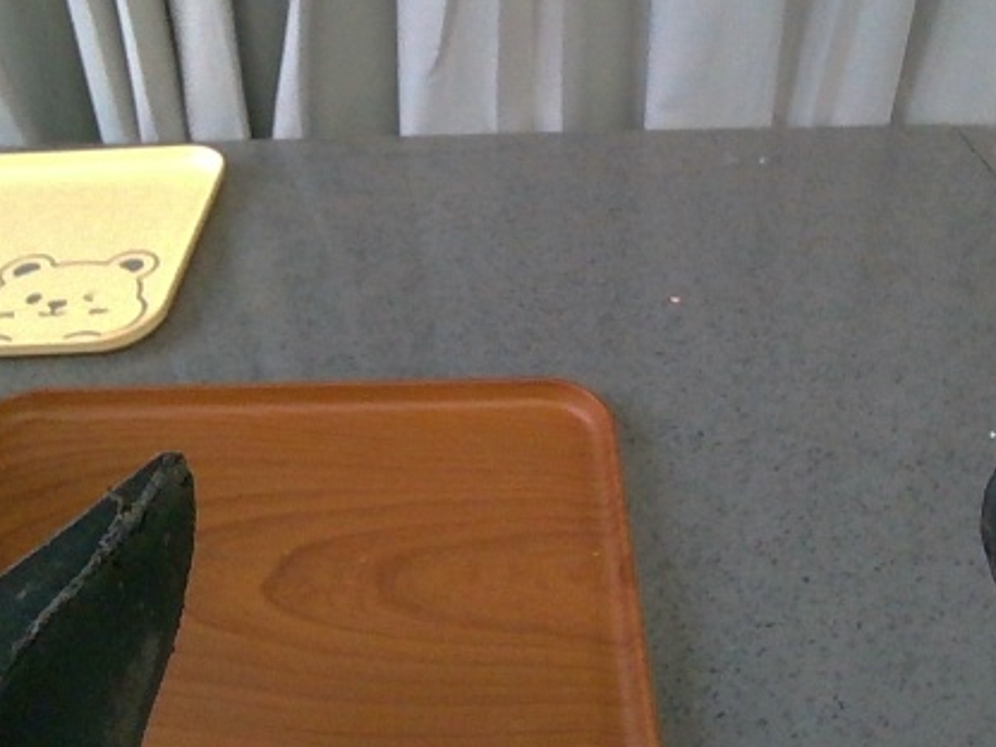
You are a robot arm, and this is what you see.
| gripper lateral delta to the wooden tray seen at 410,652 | Left 46 millimetres. |
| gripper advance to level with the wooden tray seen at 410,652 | 158 millimetres. |
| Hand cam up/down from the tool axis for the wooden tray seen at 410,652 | Down. |
